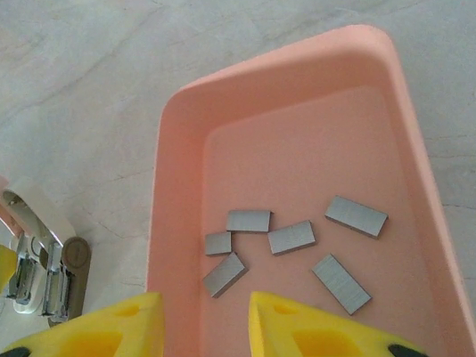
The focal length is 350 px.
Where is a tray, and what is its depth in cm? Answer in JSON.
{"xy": [307, 123], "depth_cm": 21.1}
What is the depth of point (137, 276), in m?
0.24
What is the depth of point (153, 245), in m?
0.18
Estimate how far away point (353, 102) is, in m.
0.20
